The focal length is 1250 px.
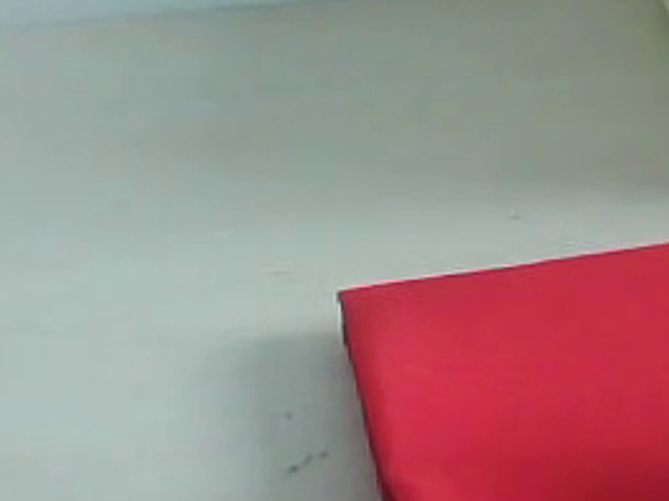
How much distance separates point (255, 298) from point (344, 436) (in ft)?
0.273

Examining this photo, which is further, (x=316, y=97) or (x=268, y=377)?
(x=316, y=97)

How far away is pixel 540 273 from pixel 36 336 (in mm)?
180

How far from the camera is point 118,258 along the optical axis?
48.7 centimetres

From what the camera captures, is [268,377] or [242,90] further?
[242,90]

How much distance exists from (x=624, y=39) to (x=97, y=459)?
13.54 inches

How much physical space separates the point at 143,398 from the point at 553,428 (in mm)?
138

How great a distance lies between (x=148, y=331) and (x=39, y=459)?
2.69 inches

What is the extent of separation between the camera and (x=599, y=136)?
1.745 ft

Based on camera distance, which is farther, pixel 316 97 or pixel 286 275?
pixel 316 97

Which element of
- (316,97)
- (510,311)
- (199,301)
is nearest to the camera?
(510,311)

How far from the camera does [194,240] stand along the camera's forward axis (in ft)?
1.616

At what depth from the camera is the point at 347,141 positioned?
54.7 centimetres

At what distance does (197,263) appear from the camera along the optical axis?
0.479m

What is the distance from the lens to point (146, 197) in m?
0.524

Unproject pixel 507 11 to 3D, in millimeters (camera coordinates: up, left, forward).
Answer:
(122, -88, 643)

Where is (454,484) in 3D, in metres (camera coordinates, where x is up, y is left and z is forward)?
(-0.066, -0.033, 0.349)

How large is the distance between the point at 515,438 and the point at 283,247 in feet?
0.503

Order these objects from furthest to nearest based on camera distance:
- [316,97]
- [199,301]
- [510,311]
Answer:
[316,97] > [199,301] > [510,311]

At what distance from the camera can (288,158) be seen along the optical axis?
1.769ft

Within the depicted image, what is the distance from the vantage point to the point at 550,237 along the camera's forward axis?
1.549 feet

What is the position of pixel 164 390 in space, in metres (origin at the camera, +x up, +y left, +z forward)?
(-0.047, 0.057, 0.417)

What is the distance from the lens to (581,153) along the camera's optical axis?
20.52 inches
